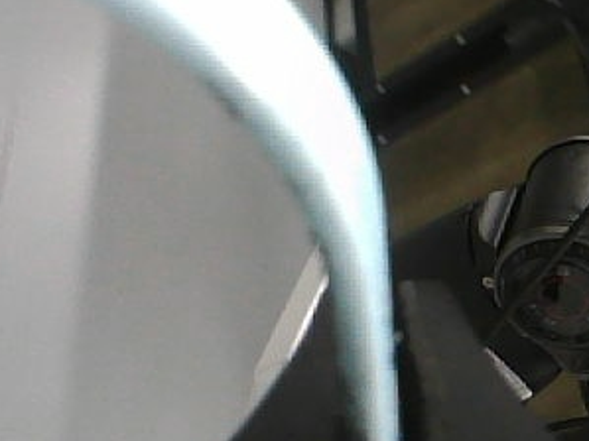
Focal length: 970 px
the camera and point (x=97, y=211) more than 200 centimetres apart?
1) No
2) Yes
1
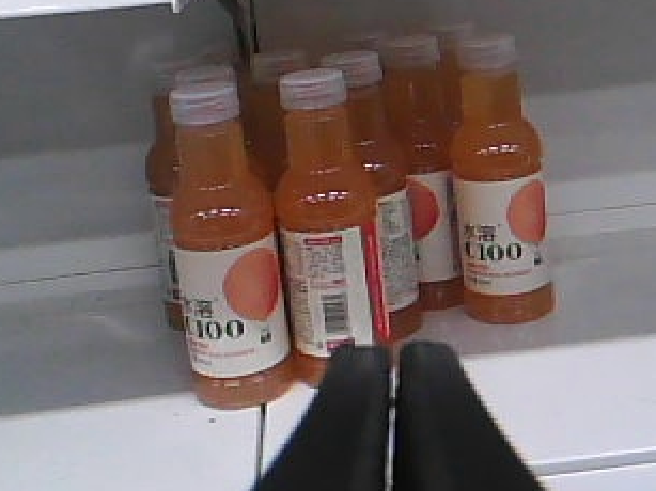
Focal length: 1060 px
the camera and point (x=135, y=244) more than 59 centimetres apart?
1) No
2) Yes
2
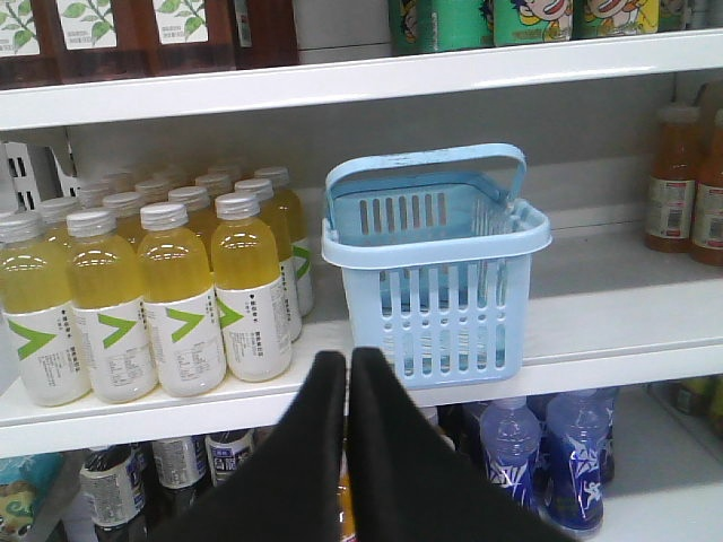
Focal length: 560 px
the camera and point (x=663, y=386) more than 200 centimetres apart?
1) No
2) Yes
1
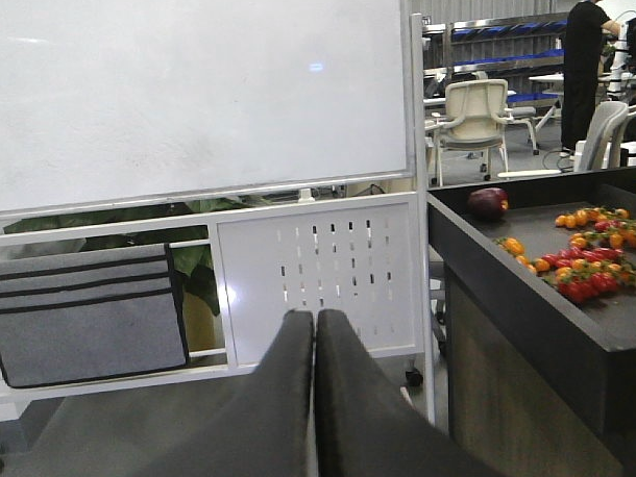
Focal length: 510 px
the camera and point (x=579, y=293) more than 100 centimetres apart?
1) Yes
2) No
2
